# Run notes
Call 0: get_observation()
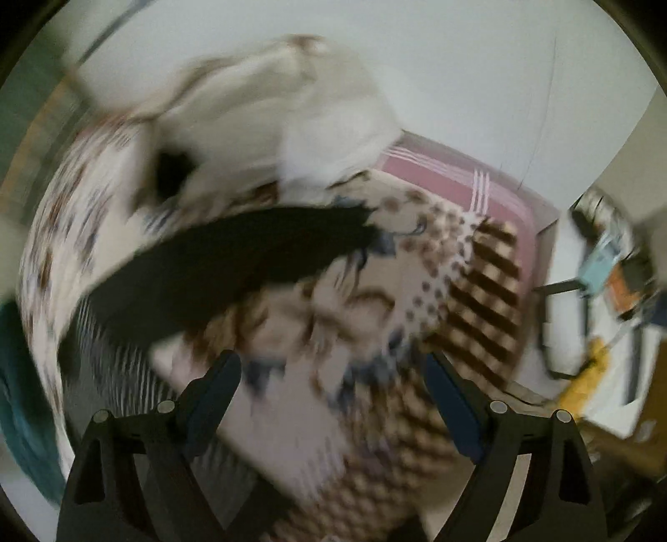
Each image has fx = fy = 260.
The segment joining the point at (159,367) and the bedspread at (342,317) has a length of 27.3cm.
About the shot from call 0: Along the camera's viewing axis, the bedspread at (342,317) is 26.6cm out.
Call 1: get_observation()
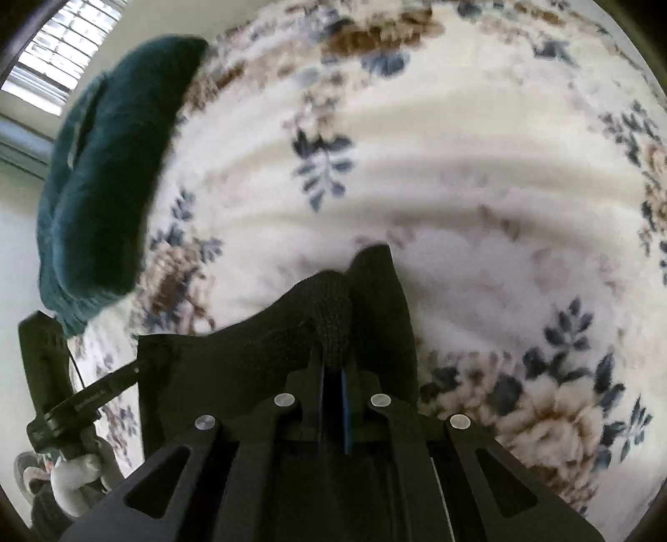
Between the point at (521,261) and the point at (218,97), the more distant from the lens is the point at (218,97).
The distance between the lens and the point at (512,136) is 12.7cm.
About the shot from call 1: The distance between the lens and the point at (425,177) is 15.2cm.
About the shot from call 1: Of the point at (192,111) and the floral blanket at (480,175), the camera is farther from the point at (192,111).
